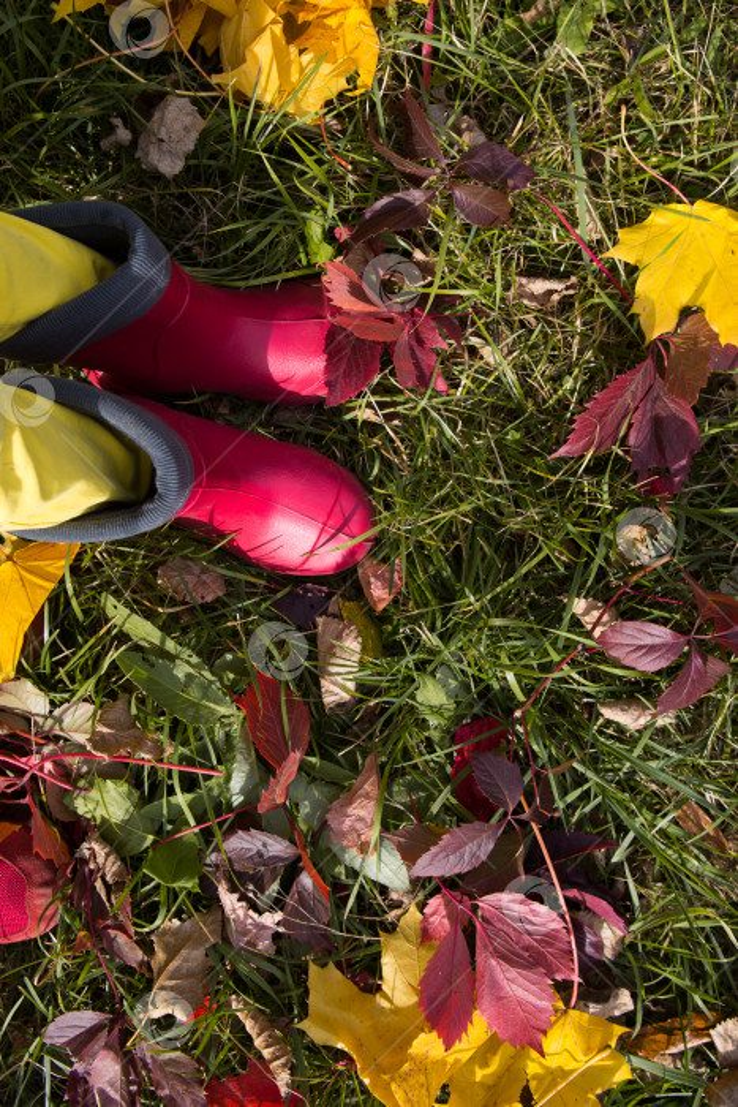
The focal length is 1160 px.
Q: Which is at less depth: the boot cuff @ (x=139, y=435) or the green leaf @ (x=177, y=687)?
a: the green leaf
b: the boot cuff
A: b
Q: Taking 60 cm as the threshold, is the brown dried leaf @ (x=184, y=962) beyond it from the camera?
a: No
b: Yes
A: b
Q: Compare the surface at (x=474, y=113) with the crimson virginia creeper leaf @ (x=449, y=989): which one is closer to the camera?
a: the crimson virginia creeper leaf @ (x=449, y=989)
b: the surface at (x=474, y=113)
A: a
Q: Depth to the surface at (x=188, y=554), please.
a: 90.5 cm
b: 174.4 cm
A: a
Q: Give me the depth of the red autumn leaf @ (x=519, y=967).
a: 47.8 cm
b: 78.2 cm
A: b
Q: Measure the crimson virginia creeper leaf @ (x=449, y=989) to the green leaf @ (x=177, y=687), straight line.
a: 6.9 cm
b: 61.7 cm
c: 14.3 cm
d: 29.7 cm
A: d
Q: Estimate how far the red autumn leaf @ (x=519, y=967) lies from the red vine stem @ (x=582, y=244) in the physical scene.
a: 35.3 cm
b: 52.6 cm
A: b
Q: Compute the depth of the red vine stem @ (x=582, y=244) in camera coordinates.
a: 87.6 cm
b: 149.0 cm
A: a
